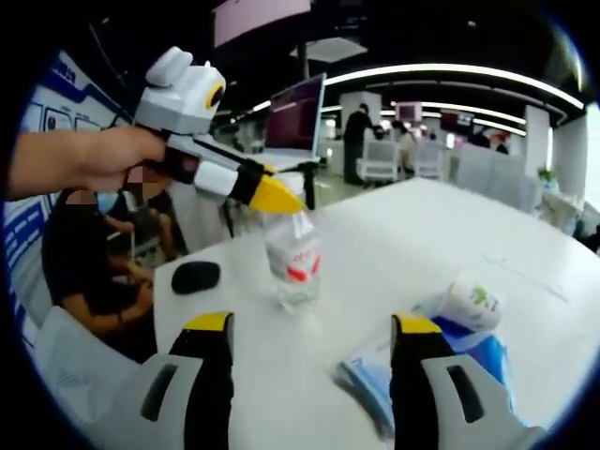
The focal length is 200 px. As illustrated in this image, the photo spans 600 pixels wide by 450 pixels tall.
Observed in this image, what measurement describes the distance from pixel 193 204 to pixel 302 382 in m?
1.64

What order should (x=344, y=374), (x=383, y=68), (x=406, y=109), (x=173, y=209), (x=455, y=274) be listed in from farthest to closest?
1. (x=383, y=68)
2. (x=406, y=109)
3. (x=173, y=209)
4. (x=455, y=274)
5. (x=344, y=374)

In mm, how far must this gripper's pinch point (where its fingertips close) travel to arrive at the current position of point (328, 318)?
127

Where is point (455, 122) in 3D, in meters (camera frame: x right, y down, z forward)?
(2.276, -1.651, 2.133)

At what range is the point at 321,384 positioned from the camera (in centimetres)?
15.6

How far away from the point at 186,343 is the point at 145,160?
148 millimetres

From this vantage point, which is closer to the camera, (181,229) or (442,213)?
(442,213)

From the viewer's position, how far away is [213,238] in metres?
1.61

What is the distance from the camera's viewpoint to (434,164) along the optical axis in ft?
7.79

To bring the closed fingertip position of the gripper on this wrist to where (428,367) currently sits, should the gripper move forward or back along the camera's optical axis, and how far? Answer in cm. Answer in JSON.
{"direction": "back", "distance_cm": 7.9}

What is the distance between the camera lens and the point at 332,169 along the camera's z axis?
4.35 m

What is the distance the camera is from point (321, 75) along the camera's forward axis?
1.351 feet

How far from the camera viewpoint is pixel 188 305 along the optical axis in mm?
256

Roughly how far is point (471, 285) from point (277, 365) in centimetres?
23.6

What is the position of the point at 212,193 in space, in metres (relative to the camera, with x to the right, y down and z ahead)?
(-0.076, -0.027, 0.141)

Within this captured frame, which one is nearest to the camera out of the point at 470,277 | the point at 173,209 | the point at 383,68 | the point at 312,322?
the point at 470,277

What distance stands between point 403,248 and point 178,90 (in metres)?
0.42

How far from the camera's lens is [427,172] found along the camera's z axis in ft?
7.90

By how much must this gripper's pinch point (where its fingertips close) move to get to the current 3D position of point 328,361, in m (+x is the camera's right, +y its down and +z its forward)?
(0.010, 0.090, 0.054)

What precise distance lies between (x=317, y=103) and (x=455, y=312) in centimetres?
52.0

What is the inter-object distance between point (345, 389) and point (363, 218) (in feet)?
1.35

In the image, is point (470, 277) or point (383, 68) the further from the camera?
point (383, 68)

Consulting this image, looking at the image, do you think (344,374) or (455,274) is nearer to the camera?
(344,374)

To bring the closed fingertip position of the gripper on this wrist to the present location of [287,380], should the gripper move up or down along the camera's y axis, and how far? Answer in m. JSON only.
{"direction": "down", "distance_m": 0.103}

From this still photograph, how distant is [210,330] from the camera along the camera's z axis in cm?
8.2

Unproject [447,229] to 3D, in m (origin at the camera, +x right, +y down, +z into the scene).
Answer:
(0.355, 0.002, 0.420)

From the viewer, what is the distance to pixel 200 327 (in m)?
0.08
